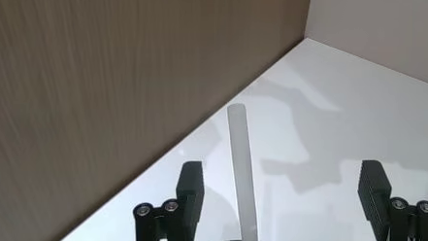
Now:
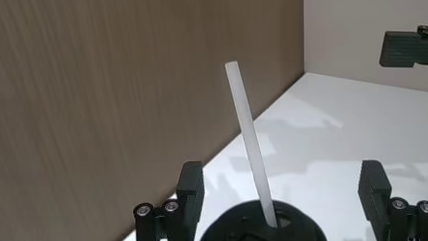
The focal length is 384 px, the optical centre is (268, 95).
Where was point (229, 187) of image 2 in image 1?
[208, 175]
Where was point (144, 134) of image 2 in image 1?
[115, 111]
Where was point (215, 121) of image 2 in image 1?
[201, 92]
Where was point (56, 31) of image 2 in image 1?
out of view
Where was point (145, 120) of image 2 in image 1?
[118, 96]
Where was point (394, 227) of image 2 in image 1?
on the gripper
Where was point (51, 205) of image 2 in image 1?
out of view
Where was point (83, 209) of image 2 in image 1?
[33, 198]
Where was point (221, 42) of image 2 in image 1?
[221, 3]
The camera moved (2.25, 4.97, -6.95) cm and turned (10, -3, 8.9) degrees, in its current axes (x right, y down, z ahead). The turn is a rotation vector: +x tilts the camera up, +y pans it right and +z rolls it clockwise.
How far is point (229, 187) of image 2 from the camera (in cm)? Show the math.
In image 1: (208, 175)
Lens distortion: small
Without the rotation = (208, 175) rotated by (-10, 3, -8.9) degrees = (245, 255)
Shift in y = 255 - 187 = 68 px
Pixels from centre = 255 - 95 = 160 px
Depth = (focal length × move down - pixels from centre × move ahead) / shift = (384 × 4.97 - 160 × (-6.95)) / 68 = (1908.48 - (-1112)) / 68 = 3020.48 / 68 = 44.4 cm
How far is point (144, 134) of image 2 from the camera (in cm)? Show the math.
In image 1: (115, 111)
Lens distortion: small
Without the rotation = (115, 111) rotated by (-10, 3, -8.9) degrees = (143, 201)
Shift in y = 201 - 134 = 67 px
Pixels from centre = 201 - 95 = 106 px
Depth = (focal length × move down - pixels from centre × move ahead) / shift = (384 × 4.97 - 106 × (-6.95)) / 67 = (1908.48 - (-736.7)) / 67 = 2645.18 / 67 = 39.5 cm
